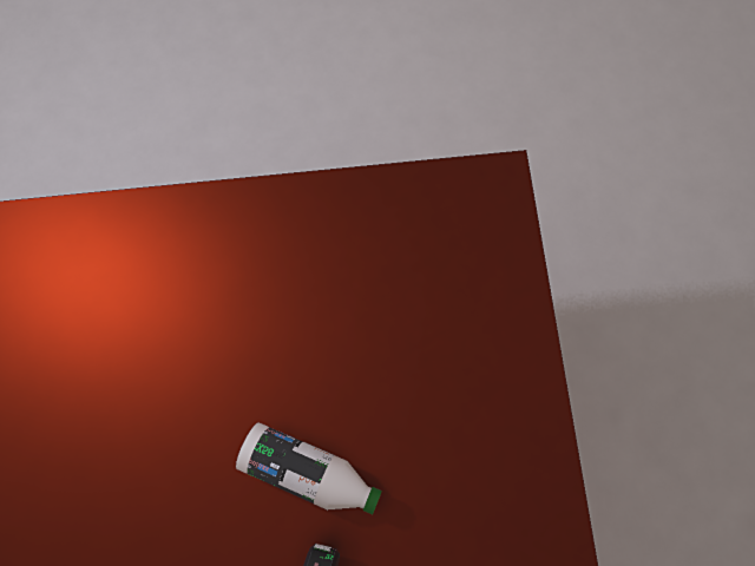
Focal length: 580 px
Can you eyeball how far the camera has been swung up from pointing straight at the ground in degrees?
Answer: 16°
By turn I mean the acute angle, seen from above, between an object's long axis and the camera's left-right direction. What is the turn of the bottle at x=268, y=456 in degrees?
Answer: 22°
